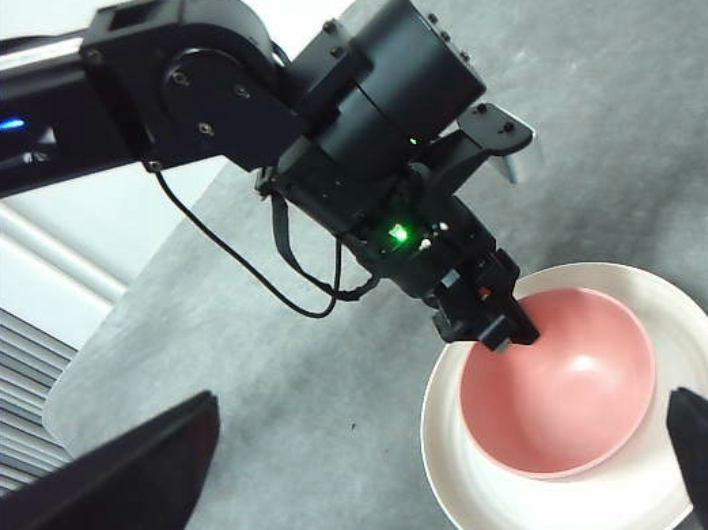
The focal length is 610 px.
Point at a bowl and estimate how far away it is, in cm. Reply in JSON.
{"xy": [555, 400], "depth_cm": 40.4}
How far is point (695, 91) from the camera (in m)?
0.512
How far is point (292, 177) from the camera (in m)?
0.294
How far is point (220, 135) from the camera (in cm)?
27.5
